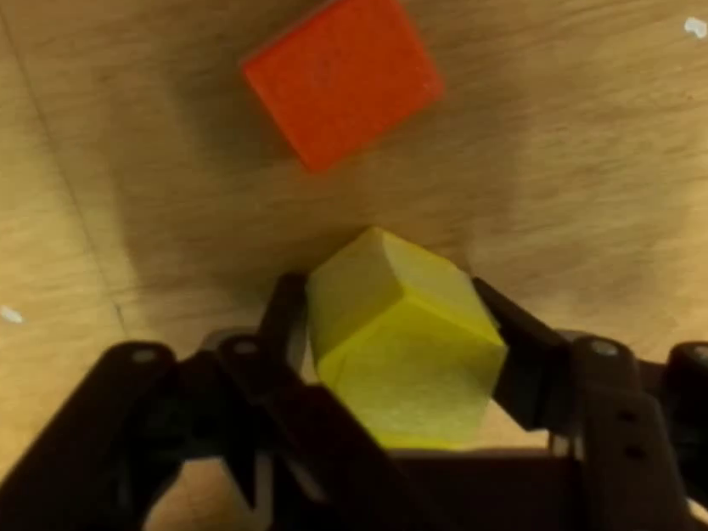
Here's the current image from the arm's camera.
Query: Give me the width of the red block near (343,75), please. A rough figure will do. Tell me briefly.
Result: Probably around 3cm.
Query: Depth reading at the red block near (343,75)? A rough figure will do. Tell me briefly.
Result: It's 12cm away.
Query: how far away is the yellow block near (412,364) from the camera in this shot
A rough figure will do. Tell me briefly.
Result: Depth: 13cm.
